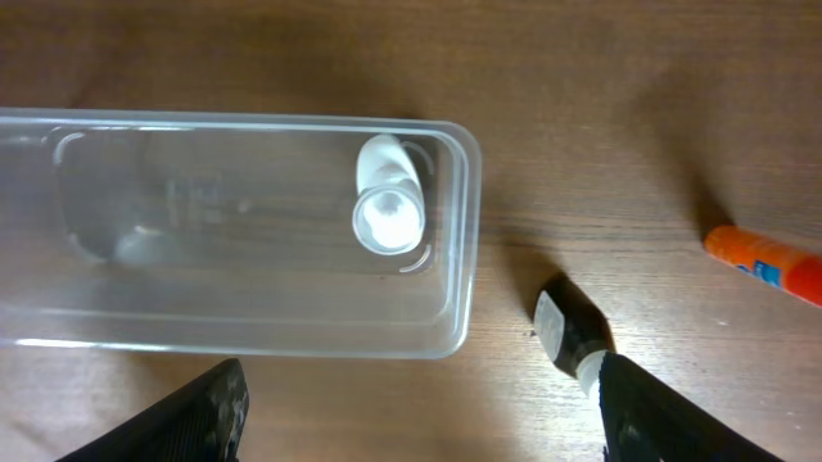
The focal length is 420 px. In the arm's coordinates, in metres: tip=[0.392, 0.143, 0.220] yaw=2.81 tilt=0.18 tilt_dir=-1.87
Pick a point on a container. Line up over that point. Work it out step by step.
Container: pixel (153, 308)
Spot straight below the gripper: (409, 243)
Gap right in the image ≈ -0.214 m
Gap up in the image ≈ -0.093 m
Image right, in the arm's axes = (cos(yaw), sin(yaw)) = (cos(2.81), sin(2.81)) = (-0.946, 0.326)
Image up, in the arm's axes = (-sin(yaw), cos(yaw)) = (-0.326, -0.946)
Move = gap right × image right + gap up × image up = -0.214 × (-0.946, 0.326) + (-0.093) × (-0.326, -0.946) = (0.233, 0.018) m
Goal = tip + move = (0.392, 0.143) + (0.233, 0.018) = (0.625, 0.161) m
Length of the move = √(0.233² + 0.018²) = 0.234 m
Lined up before the move (within 0.02 m)? 0.234 ≥ 0.02, so no
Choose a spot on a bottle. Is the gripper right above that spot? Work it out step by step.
Bottle: pixel (389, 209)
Spot straight below the gripper: (409, 243)
Gap right in the image ≈ -0.009 m
Gap up in the image ≈ 0.018 m
Image right, in the arm's axes = (cos(yaw), sin(yaw)) = (cos(2.81), sin(2.81)) = (-0.946, 0.326)
Image up, in the arm's axes = (-sin(yaw), cos(yaw)) = (-0.326, -0.946)
Move = gap right × image right + gap up × image up = -0.009 × (-0.946, 0.326) + 0.018 × (-0.326, -0.946) = (0.003, -0.020) m
Goal = tip + move = (0.392, 0.143) + (0.003, -0.020) = (0.395, 0.123) m
Length of the move = √(0.003² + (-0.020)²) = 0.02022 m
Lined up (within 0.02 m)? 0.02022 ≥ 0.02, so no
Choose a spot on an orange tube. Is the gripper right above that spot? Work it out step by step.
Orange tube: pixel (768, 262)
Spot straight below the gripper: (409, 243)
Gap right in the image ≈ 0.231 m
Gap up in the image ≈ -0.029 m
Image right, in the arm's axes = (cos(yaw), sin(yaw)) = (cos(2.81), sin(2.81)) = (-0.946, 0.326)
Image up, in the arm's axes = (-sin(yaw), cos(yaw)) = (-0.326, -0.946)
Move = gap right × image right + gap up × image up = 0.231 × (-0.946, 0.326) + (-0.029) × (-0.326, -0.946) = (-0.209, 0.103) m
Goal = tip + move = (0.392, 0.143) + (-0.209, 0.103) = (0.183, 0.246) m
Length of the move = √((-0.209)² + 0.103²) = 0.233 m
Lined up (within 0.02 m)? 0.233 ≥ 0.02, so no
